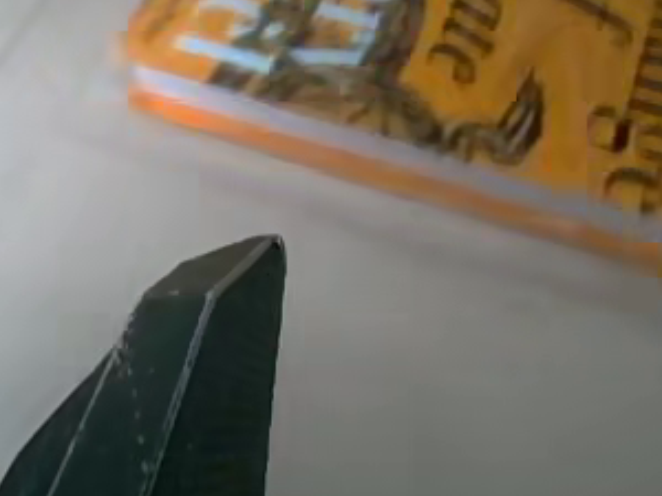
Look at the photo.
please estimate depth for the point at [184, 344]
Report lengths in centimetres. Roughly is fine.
roughly 7 centimetres
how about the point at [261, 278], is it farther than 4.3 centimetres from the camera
yes
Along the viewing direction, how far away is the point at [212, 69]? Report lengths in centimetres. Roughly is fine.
roughly 25 centimetres
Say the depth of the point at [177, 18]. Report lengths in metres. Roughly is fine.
roughly 0.26 metres
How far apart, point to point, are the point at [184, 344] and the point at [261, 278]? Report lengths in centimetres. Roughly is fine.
roughly 2 centimetres
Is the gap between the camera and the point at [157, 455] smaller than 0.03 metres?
no
